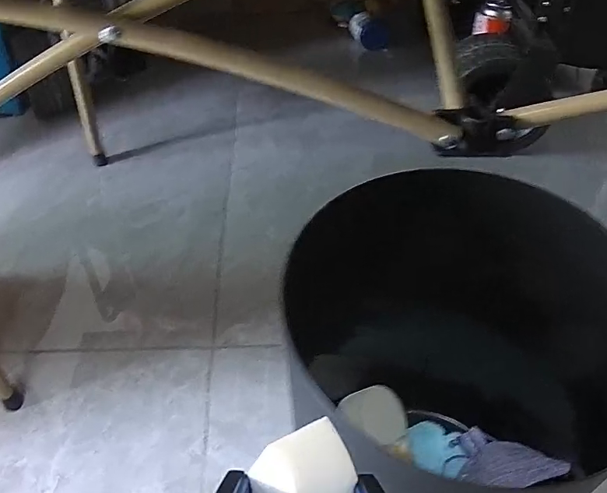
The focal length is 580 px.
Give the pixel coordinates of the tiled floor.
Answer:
[152, 306]

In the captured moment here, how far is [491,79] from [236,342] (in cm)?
52.6

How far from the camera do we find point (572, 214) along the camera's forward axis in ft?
1.143

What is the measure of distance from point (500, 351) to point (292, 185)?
43.2 centimetres

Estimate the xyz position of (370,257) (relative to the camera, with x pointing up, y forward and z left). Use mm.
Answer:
(-7, 395, -46)

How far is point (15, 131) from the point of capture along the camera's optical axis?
0.959 meters

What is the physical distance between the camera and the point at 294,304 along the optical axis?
1.040 feet

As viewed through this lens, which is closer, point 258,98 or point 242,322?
point 242,322

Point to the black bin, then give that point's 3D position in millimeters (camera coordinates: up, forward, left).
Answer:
(477,322), at (-58, 449, -140)

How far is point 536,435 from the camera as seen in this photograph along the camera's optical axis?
43.3 cm

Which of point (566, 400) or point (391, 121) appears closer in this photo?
point (391, 121)

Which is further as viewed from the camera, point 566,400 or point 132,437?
point 132,437

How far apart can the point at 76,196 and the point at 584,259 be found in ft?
2.270

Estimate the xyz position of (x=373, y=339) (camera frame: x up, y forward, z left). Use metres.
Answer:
(-0.075, 0.462, -0.056)

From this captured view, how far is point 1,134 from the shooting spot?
3.133 feet

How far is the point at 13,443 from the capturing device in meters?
0.522

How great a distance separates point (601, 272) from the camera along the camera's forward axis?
342 millimetres

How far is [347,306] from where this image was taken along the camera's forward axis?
0.409 m

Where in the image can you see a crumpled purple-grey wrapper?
(508, 466)

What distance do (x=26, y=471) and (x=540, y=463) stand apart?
47.7 cm
